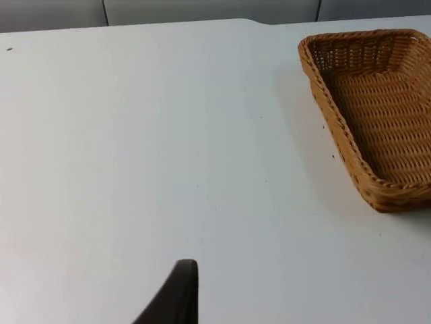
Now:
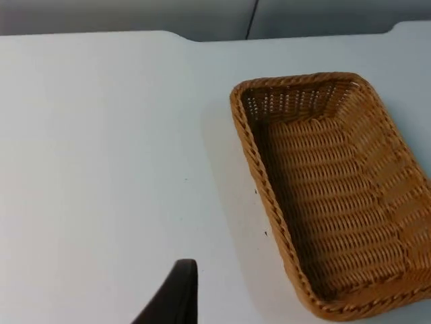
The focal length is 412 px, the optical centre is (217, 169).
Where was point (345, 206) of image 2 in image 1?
[409, 136]
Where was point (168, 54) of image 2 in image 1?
[244, 34]
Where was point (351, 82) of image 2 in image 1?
[410, 37]
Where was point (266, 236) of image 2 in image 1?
[333, 159]
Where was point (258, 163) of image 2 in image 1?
[323, 89]
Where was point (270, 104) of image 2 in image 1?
[335, 59]
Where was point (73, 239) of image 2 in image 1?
[166, 154]
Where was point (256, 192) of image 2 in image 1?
[324, 126]
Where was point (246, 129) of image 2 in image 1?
[312, 67]
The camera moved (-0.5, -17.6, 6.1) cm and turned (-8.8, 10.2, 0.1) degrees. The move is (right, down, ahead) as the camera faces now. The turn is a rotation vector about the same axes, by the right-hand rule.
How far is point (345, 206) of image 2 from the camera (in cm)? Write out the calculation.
Same point in image 1: (409, 136)
Lens distortion: small
Without the rotation = (409, 136) rotated by (8.8, -10.2, -0.1) degrees = (329, 75)
Shift in y = 75 - 206 = -131 px
Pixels from centre = 75 - 169 = -94 px
Depth = (focal length × move down - pixels from centre × move ahead) / shift = (412 × (-17.6) - (-94) × 6.1) / (-131) = (-7251.2 - (-573.4)) / (-131) = -6677.8 / (-131) = 51.0 cm
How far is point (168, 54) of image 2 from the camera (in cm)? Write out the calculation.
Same point in image 1: (244, 34)
Lens distortion: small
Without the rotation = (244, 34) rotated by (8.8, -10.2, -0.1) degrees = (169, -41)
Shift in y = -41 - 54 = -95 px
Pixels from centre = -41 - 169 = -210 px
Depth = (focal length × move down - pixels from centre × move ahead) / shift = (412 × (-17.6) - (-210) × 6.1) / (-95) = (-7251.2 - (-1281)) / (-95) = -5970.2 / (-95) = 62.8 cm
